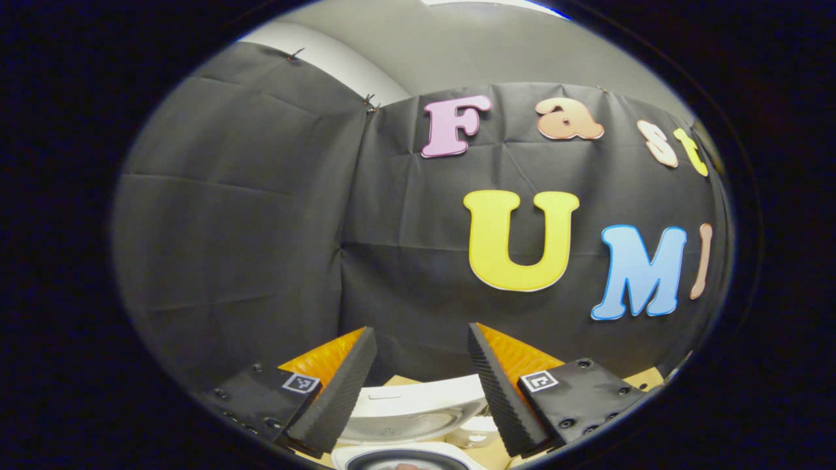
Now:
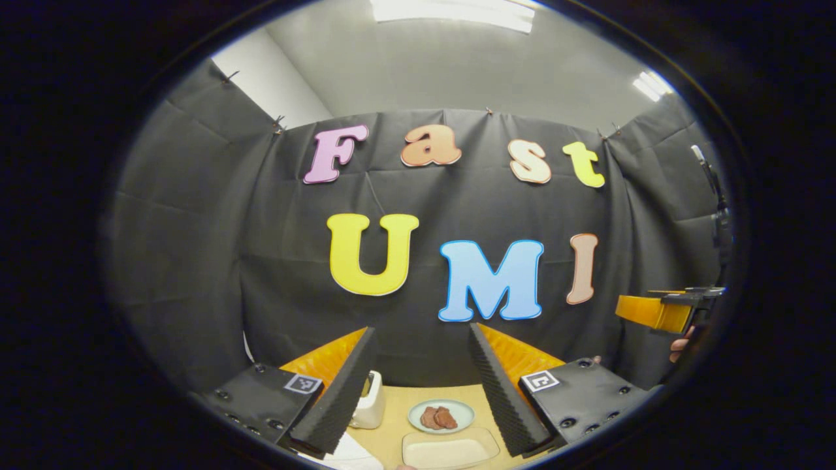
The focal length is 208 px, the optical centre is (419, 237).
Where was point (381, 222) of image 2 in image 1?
[535, 200]
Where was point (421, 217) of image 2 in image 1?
[579, 196]
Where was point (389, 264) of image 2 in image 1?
[546, 251]
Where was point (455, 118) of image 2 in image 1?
[577, 93]
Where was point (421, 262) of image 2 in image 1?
[577, 250]
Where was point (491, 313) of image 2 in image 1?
[640, 308]
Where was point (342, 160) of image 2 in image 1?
[468, 131]
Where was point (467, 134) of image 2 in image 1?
[597, 109]
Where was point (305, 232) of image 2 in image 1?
[433, 213]
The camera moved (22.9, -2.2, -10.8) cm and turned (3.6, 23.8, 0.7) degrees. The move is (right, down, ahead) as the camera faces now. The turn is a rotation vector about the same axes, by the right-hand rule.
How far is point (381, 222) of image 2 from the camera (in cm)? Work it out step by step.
In image 1: (535, 200)
Lens distortion: too large to triangulate
Depth: about 74.3 cm
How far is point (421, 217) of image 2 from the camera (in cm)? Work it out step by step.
In image 1: (579, 196)
Lens distortion: too large to triangulate
Depth: about 74.3 cm
